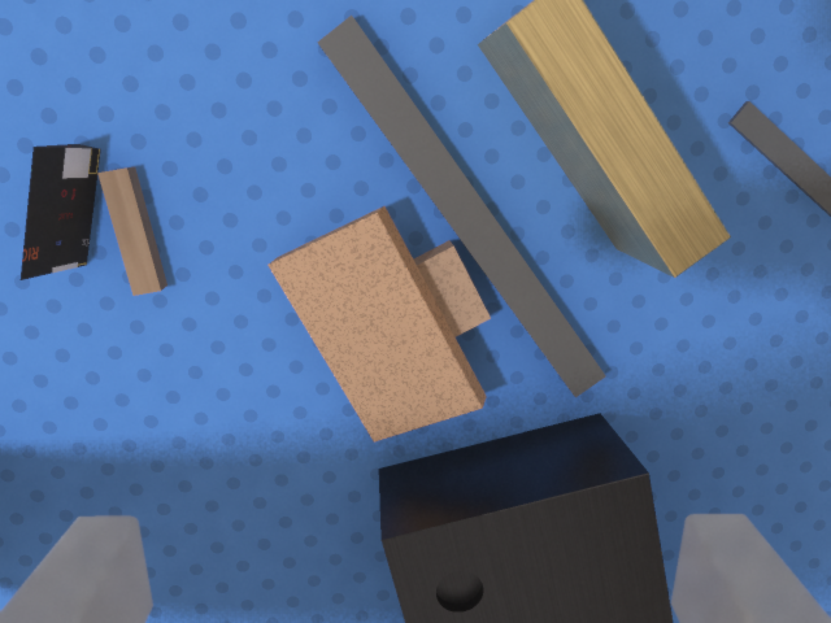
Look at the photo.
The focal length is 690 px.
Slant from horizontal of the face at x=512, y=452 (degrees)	90
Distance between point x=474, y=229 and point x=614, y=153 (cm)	9.3
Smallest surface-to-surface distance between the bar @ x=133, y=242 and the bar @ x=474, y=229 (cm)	11.4
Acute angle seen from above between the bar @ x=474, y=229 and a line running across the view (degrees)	54
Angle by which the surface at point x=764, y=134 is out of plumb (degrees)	90
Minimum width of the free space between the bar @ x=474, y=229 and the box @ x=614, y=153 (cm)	4.4
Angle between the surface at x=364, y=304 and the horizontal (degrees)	22
